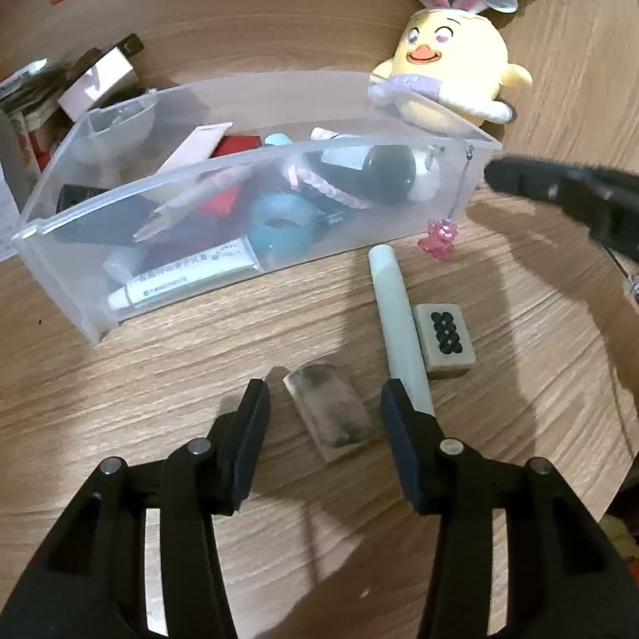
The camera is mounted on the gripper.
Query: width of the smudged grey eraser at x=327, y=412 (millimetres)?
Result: 25 mm.
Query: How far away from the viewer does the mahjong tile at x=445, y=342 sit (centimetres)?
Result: 13.5 cm.
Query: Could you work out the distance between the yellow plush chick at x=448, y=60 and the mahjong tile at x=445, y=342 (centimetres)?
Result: 30.9 cm.
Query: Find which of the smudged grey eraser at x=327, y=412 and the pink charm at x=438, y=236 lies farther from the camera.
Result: The pink charm.
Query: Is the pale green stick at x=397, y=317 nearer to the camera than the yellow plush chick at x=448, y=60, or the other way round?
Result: The pale green stick.
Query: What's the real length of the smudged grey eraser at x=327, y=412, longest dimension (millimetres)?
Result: 39 mm.
